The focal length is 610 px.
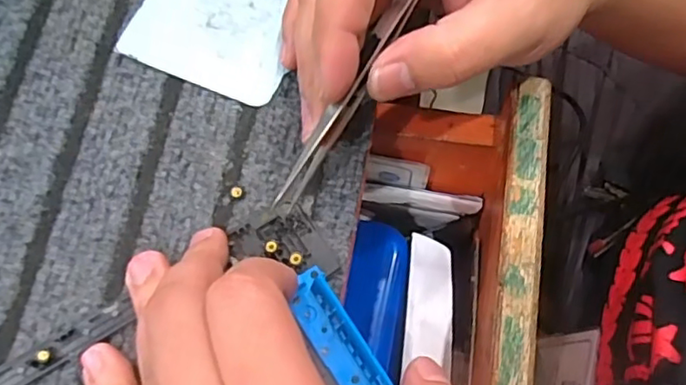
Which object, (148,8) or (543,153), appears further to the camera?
(148,8)

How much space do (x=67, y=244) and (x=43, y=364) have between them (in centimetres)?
4.9

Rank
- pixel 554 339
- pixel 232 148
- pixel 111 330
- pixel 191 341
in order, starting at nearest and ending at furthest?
pixel 191 341, pixel 111 330, pixel 232 148, pixel 554 339

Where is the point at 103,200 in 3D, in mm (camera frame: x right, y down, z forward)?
(-100, 4, 272)

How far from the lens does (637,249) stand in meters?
0.36

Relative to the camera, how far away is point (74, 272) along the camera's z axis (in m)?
0.26

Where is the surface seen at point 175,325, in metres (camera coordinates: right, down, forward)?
(-0.050, 0.041, 0.191)

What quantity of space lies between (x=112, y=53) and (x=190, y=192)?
0.261 feet

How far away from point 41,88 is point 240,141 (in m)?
0.10

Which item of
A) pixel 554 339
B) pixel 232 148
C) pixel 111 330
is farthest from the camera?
pixel 554 339

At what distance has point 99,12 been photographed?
306 mm

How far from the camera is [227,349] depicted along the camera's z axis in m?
0.18

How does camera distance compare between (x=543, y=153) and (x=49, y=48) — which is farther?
(x=49, y=48)

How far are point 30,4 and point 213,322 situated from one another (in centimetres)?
20.8

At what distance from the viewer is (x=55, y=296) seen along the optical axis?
0.26 metres

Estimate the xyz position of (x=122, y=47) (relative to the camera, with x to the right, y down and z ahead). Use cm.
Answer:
(-9.9, -6.6, 29.5)

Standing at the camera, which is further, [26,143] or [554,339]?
[554,339]

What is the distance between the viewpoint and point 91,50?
11.76 inches

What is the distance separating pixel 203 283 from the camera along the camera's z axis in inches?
8.10

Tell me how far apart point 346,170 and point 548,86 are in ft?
0.34

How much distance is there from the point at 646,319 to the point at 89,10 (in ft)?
1.07

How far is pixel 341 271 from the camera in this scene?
253 millimetres

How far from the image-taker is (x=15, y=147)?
11.18 inches
